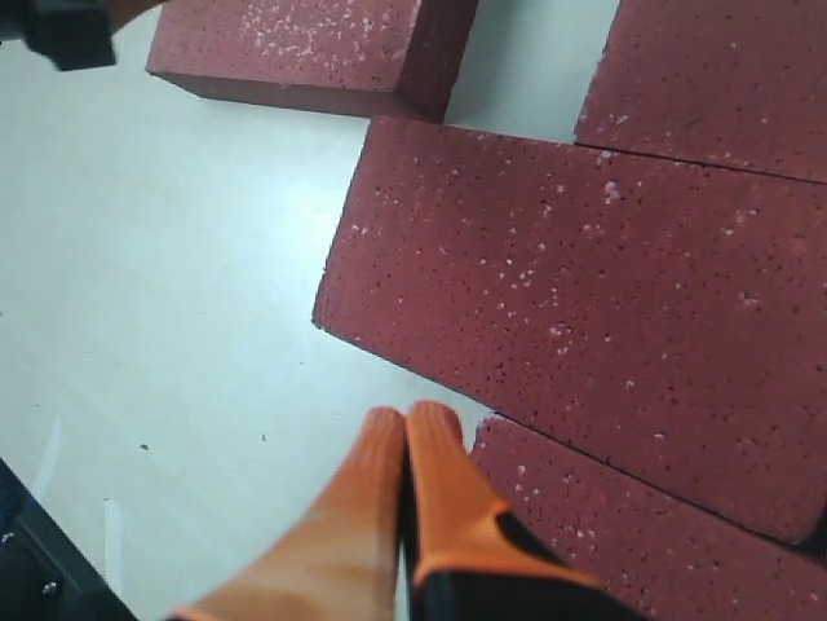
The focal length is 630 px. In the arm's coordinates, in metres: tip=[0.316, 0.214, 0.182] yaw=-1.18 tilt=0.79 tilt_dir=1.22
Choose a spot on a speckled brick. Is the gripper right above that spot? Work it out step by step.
Speckled brick: pixel (629, 303)
Spot straight below the gripper: (638, 419)
Gap right in the picture ≈ -0.002 m
Gap up in the picture ≈ 0.044 m
Picture right, in the arm's axes = (cos(yaw), sin(yaw)) = (cos(-1.18), sin(-1.18)) = (0.381, -0.925)
Picture up, in the arm's axes = (-sin(yaw), cos(yaw)) = (0.925, 0.381)
Move = gap right × picture right + gap up × picture up = -0.002 × (0.381, -0.925) + 0.044 × (0.925, 0.381) = (0.040, 0.019) m
Target = tip + move = (0.316, 0.214) + (0.040, 0.019) = (0.356, 0.233) m
Distance to move = √(0.040² + 0.019²) = 0.044 m
Lined up (within 0.02 m)? 0.044 ≥ 0.02, so no
